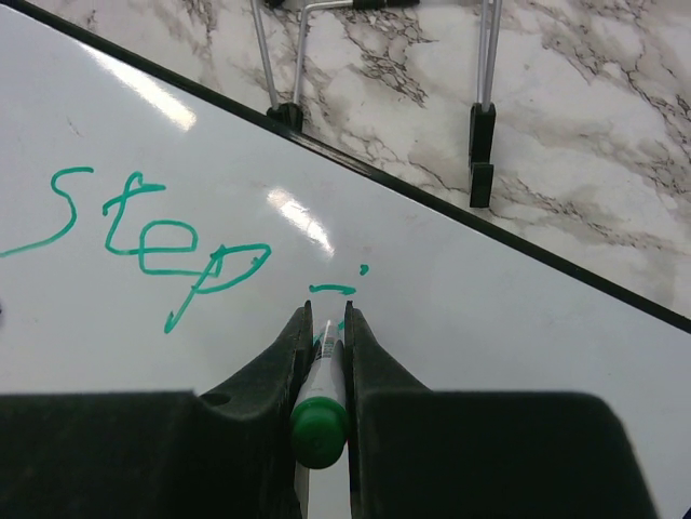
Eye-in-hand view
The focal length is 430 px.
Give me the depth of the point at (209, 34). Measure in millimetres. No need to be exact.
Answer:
378 mm
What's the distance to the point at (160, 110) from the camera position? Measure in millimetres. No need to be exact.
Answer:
191 mm
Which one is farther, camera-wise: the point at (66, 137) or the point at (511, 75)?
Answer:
The point at (511, 75)
